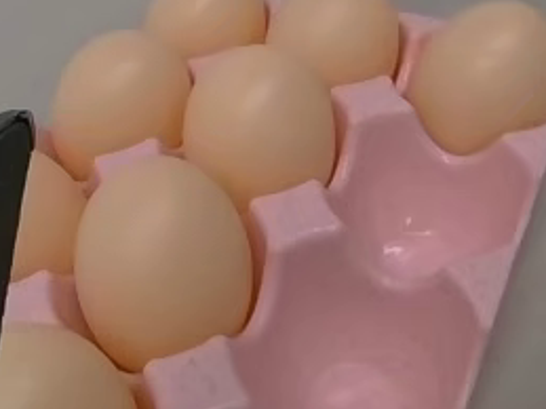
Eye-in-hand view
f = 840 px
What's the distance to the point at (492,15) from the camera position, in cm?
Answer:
21.8 cm
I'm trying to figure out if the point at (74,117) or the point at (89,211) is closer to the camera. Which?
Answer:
the point at (89,211)
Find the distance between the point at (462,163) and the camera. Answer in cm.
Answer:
21.2 cm
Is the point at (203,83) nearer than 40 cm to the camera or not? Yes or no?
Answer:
yes
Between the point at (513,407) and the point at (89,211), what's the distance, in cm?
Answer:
10.1 cm
